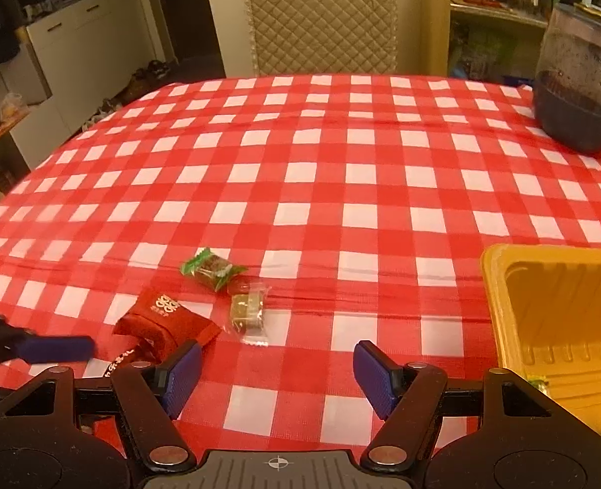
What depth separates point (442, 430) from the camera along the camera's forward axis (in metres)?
0.17

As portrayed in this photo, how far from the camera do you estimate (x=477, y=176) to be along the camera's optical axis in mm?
317

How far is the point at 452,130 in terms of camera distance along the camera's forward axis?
367 millimetres

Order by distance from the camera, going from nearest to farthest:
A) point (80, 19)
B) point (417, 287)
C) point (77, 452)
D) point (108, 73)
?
1. point (77, 452)
2. point (417, 287)
3. point (80, 19)
4. point (108, 73)

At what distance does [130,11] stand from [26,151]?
1.43 m

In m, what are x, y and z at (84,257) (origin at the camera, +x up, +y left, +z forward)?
(-0.010, 0.190, 0.290)

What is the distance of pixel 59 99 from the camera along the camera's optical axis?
1796 mm

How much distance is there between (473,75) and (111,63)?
2333 millimetres

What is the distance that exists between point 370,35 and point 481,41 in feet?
1.40

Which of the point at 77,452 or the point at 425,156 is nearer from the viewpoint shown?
the point at 77,452

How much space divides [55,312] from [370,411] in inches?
9.80

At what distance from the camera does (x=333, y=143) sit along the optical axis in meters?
0.37

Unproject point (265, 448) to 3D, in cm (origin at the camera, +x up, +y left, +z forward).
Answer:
(-11.0, 1.7, 18.0)

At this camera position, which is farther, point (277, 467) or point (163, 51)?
point (163, 51)

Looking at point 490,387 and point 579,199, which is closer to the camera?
point 490,387

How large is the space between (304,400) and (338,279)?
8.7 centimetres

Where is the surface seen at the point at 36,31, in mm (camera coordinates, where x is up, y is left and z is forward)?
(1241, 1475, 1472)

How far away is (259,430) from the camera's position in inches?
7.36

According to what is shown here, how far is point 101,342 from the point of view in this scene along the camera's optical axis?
23.2 centimetres

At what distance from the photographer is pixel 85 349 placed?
213 mm

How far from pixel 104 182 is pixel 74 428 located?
0.38 m

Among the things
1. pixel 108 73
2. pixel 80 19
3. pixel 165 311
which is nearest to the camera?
pixel 165 311

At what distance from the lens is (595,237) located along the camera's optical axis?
25.4cm
